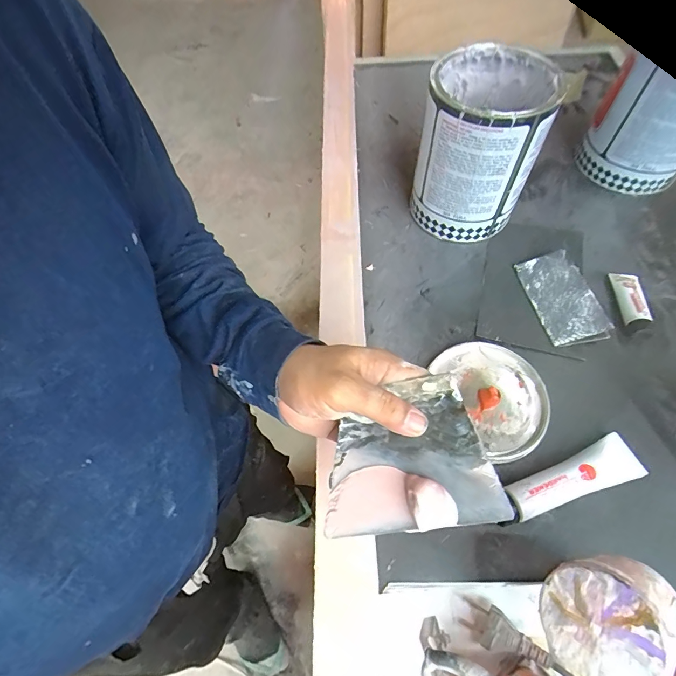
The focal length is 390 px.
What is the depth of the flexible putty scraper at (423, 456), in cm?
26.3
